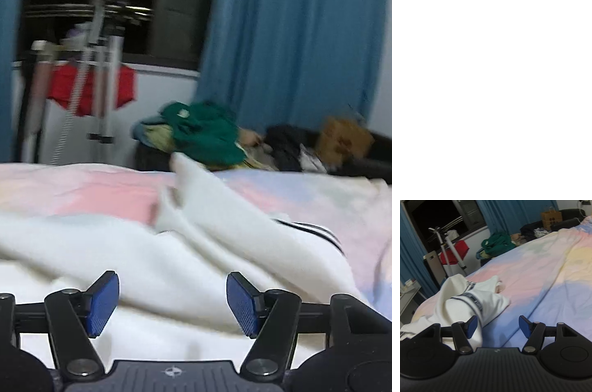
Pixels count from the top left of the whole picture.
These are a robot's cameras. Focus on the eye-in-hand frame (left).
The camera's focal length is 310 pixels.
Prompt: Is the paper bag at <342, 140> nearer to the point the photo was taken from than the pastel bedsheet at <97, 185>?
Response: No

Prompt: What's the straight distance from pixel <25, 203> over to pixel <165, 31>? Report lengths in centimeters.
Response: 160.3

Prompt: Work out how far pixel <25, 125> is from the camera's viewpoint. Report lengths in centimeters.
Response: 86.2

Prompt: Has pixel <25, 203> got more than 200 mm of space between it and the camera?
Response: Yes

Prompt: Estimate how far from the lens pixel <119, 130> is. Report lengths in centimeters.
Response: 170.3

